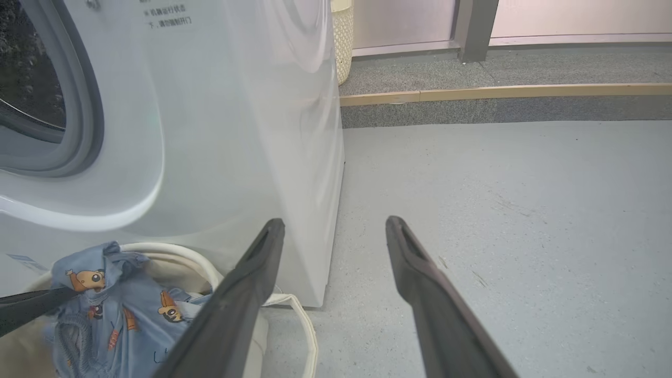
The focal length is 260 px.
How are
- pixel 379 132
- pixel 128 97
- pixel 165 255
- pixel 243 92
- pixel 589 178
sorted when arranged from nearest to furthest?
pixel 243 92 → pixel 128 97 → pixel 165 255 → pixel 589 178 → pixel 379 132

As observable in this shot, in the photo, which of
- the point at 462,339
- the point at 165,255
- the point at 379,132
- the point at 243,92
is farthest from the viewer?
the point at 379,132

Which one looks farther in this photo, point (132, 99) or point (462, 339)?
point (132, 99)

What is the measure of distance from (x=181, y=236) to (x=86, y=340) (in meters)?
0.131

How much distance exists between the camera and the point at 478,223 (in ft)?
1.822

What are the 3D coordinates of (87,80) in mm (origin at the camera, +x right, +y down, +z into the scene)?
(-206, -90, 210)

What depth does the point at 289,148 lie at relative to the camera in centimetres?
26.6

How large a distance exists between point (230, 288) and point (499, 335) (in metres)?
0.473

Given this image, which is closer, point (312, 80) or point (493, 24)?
point (312, 80)

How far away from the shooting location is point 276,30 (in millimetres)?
224

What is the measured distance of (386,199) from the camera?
641 mm

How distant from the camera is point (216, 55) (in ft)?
0.549

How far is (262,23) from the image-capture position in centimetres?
19.6

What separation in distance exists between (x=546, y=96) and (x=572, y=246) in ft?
1.660

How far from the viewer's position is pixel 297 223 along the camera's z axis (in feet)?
0.971

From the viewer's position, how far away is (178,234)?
320mm

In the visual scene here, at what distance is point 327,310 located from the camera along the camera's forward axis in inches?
17.72

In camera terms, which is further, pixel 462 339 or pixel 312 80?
pixel 312 80

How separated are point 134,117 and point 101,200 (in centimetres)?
17.2

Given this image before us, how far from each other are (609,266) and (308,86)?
1.989 ft

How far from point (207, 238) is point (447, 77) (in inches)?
34.59

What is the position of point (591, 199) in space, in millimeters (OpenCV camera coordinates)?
(577, 27, 558)

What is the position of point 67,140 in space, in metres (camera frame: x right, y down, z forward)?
(-0.271, -0.048, 0.256)
